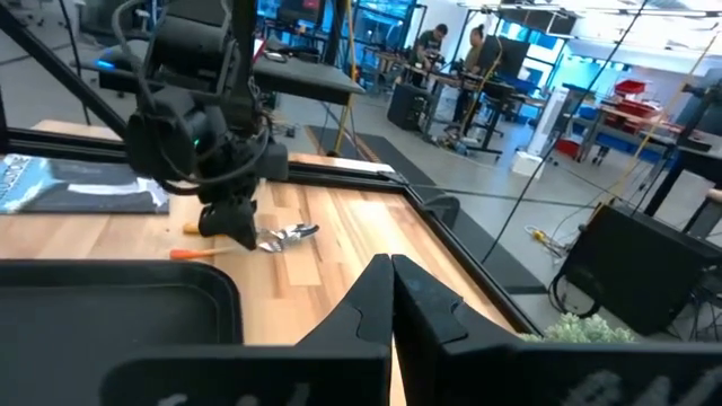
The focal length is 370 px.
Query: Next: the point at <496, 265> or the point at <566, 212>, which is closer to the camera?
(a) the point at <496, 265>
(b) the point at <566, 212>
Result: (a)
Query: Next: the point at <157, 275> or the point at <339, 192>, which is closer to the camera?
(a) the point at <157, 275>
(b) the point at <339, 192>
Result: (a)
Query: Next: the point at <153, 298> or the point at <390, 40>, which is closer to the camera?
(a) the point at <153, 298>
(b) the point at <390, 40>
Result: (a)
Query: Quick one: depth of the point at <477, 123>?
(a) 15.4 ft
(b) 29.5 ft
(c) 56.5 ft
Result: (a)
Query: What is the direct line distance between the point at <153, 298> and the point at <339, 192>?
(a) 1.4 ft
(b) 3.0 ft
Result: (a)
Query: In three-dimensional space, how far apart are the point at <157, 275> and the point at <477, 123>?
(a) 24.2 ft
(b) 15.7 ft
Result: (b)
